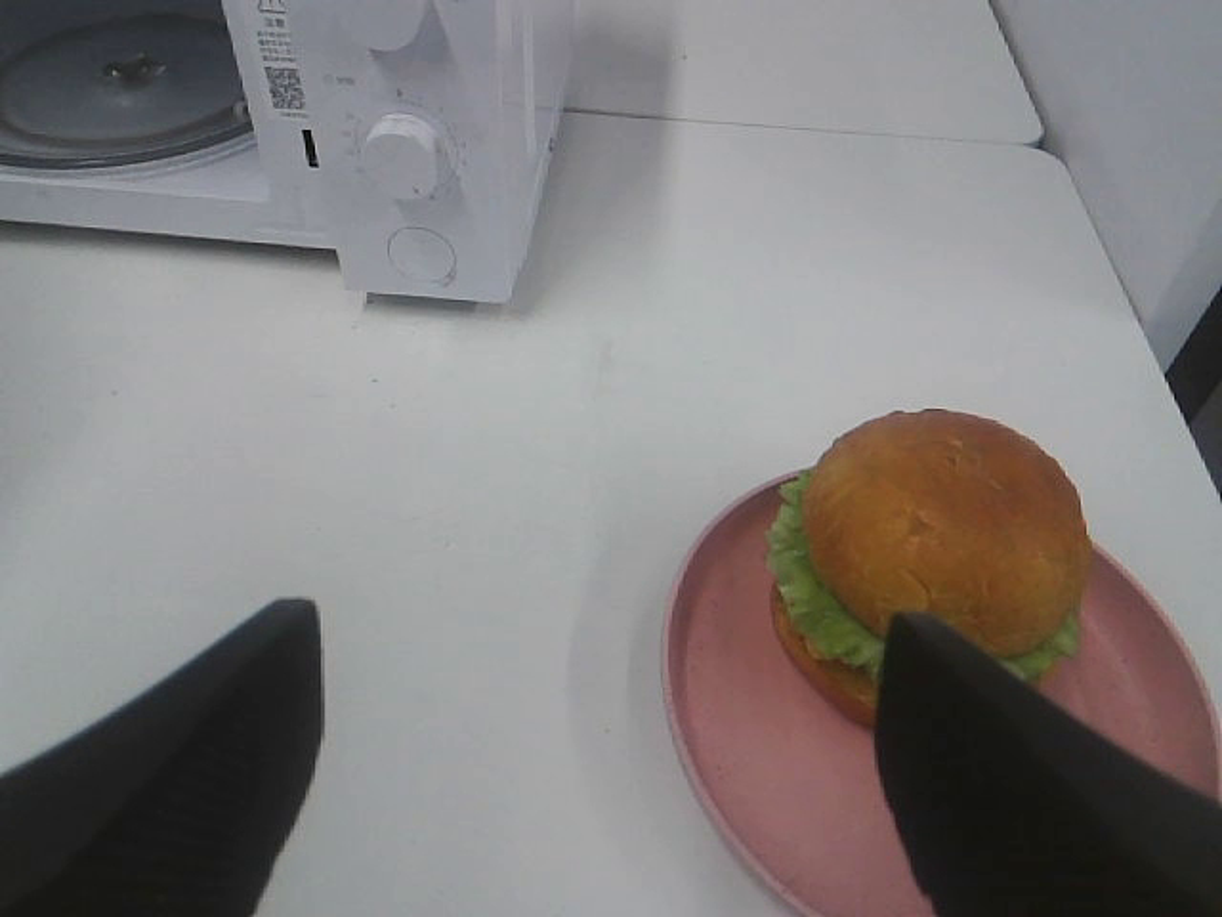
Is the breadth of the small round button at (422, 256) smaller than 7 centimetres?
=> yes
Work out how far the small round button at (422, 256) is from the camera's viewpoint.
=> 49.5 centimetres
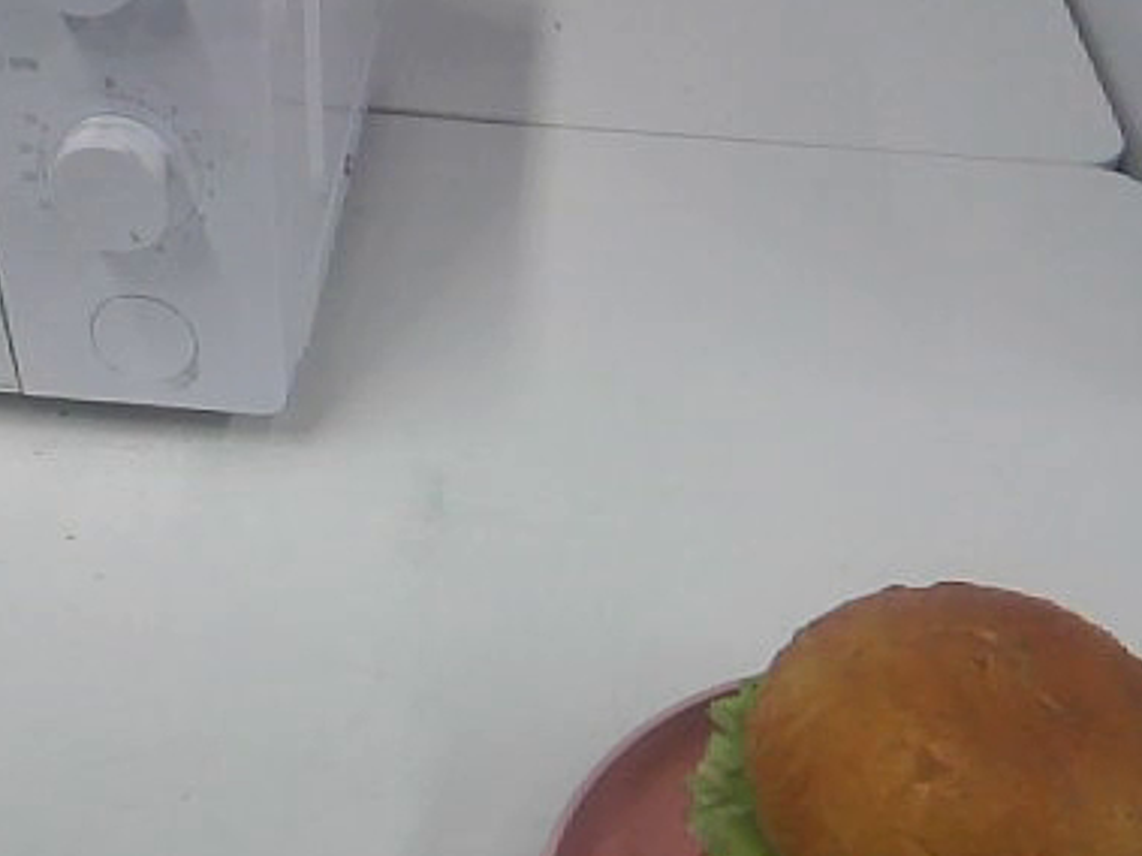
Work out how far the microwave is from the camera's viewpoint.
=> 44.9 centimetres
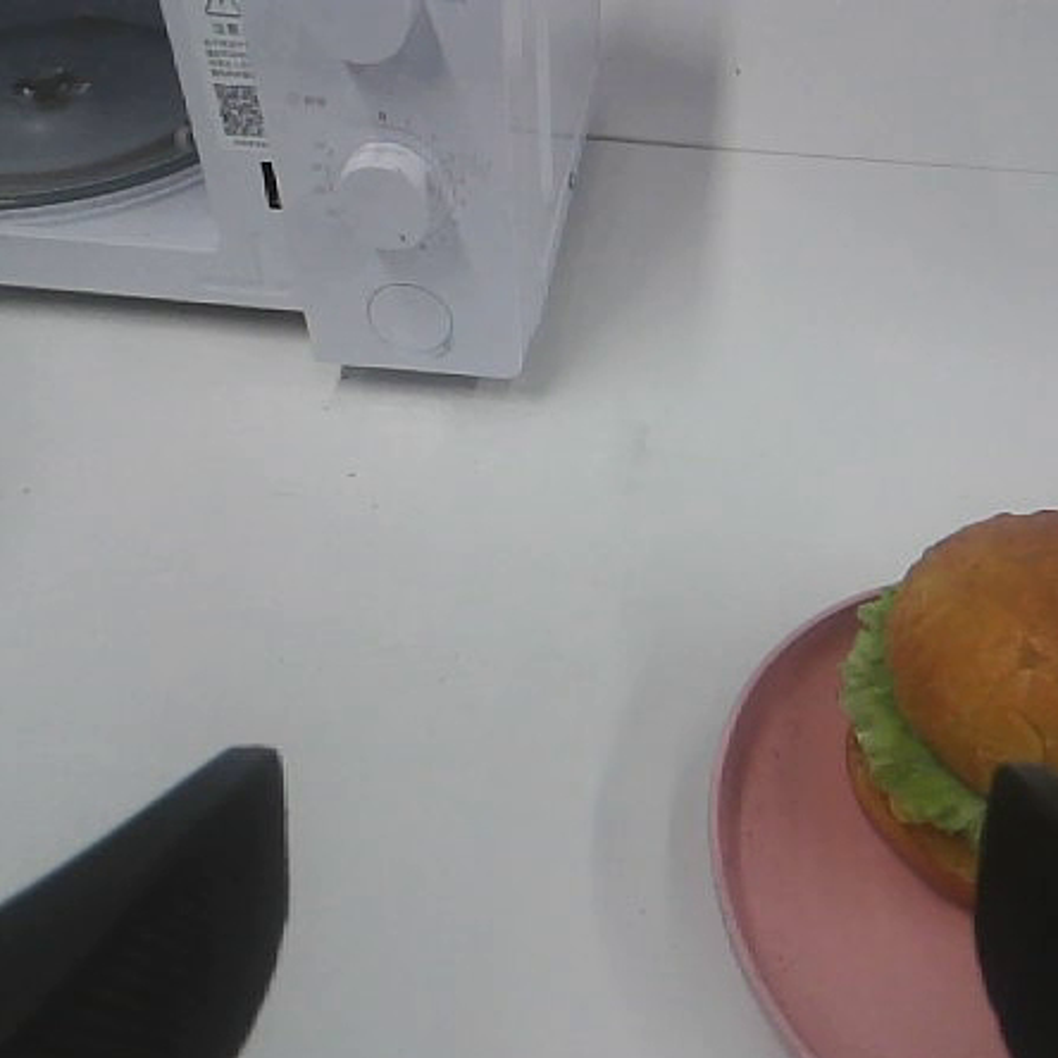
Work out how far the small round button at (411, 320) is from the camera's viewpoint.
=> 49.5 centimetres
